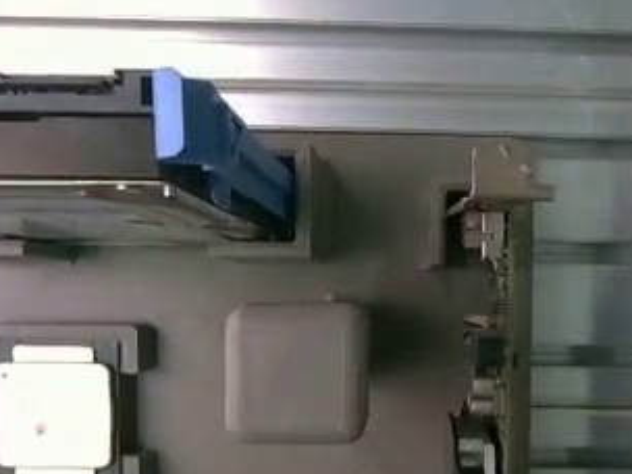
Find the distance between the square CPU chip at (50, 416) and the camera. Approximately 30 centimetres
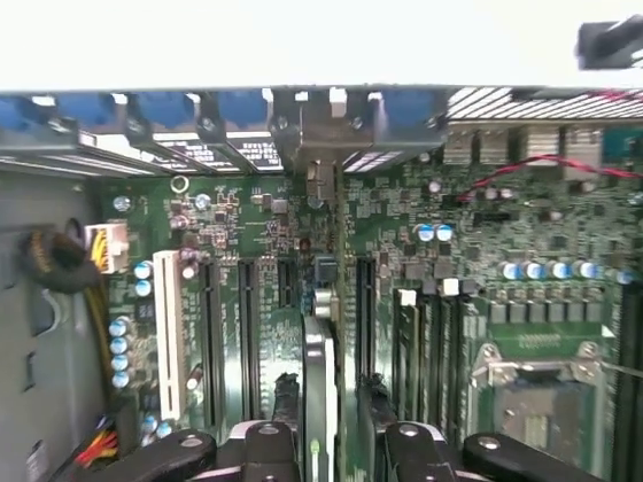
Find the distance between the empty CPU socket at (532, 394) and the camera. Approximately 25 centimetres
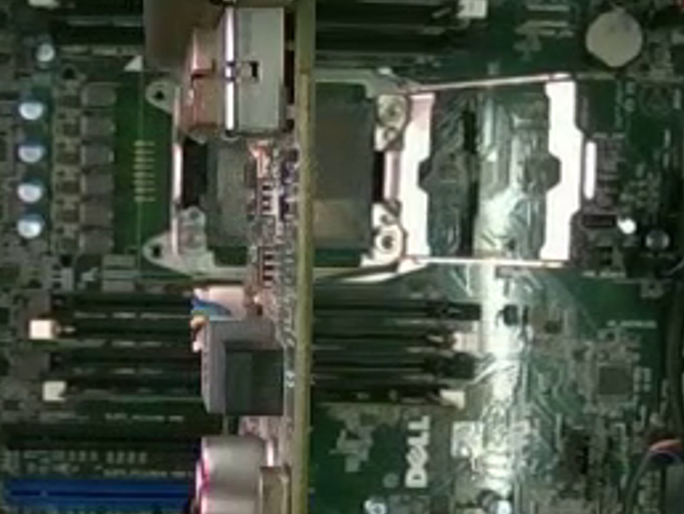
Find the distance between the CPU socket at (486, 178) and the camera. Approximately 39 centimetres
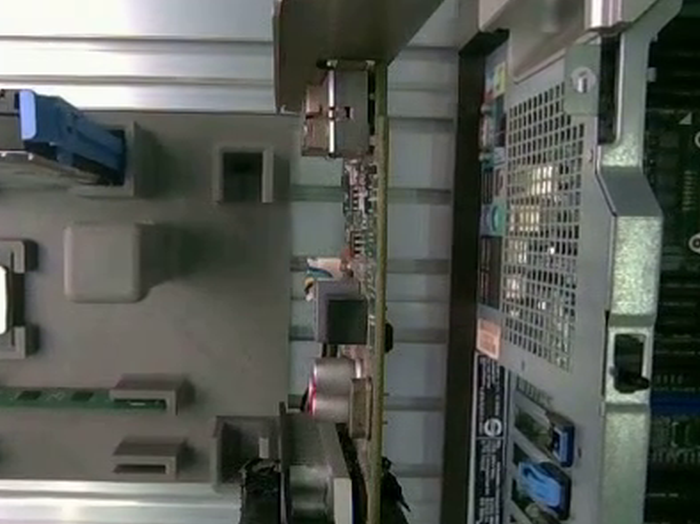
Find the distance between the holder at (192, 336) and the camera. Approximately 38 centimetres
